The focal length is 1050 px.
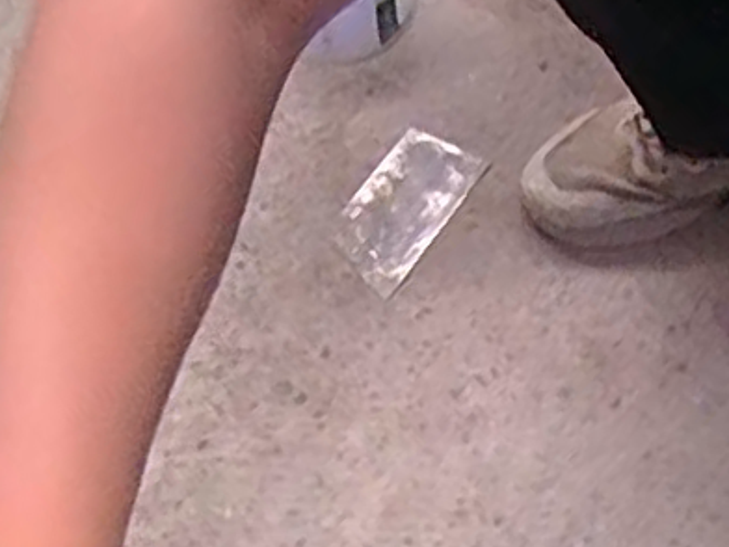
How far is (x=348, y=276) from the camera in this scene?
78.7 centimetres

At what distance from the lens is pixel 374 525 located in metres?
0.672

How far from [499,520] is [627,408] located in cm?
11.9

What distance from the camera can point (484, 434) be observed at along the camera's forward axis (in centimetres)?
69.9

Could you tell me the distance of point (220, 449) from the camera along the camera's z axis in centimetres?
70.5

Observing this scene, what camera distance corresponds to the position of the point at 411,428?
2.327 feet

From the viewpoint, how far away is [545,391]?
0.710 meters

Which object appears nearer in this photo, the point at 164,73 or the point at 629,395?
the point at 164,73

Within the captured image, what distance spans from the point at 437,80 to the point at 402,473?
0.356 m

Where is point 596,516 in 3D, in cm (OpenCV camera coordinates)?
(14.8, 15.5, 66.1)

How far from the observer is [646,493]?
2.186 feet

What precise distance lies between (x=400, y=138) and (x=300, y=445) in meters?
0.277

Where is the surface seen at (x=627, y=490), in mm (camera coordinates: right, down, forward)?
(170, 140, 669)

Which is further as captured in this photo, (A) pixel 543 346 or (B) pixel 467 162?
(B) pixel 467 162

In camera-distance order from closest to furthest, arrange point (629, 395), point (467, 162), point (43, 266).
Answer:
point (43, 266) < point (629, 395) < point (467, 162)

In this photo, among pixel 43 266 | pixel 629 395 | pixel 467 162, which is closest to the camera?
pixel 43 266

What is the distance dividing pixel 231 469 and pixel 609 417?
10.00 inches

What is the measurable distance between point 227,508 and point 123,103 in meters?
0.375

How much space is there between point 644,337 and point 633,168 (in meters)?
0.119

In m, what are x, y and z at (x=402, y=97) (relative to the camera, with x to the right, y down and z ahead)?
(0.032, -0.146, 0.883)

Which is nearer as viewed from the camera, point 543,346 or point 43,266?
point 43,266

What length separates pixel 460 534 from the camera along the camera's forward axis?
0.662 metres

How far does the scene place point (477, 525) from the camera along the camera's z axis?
26.16 inches
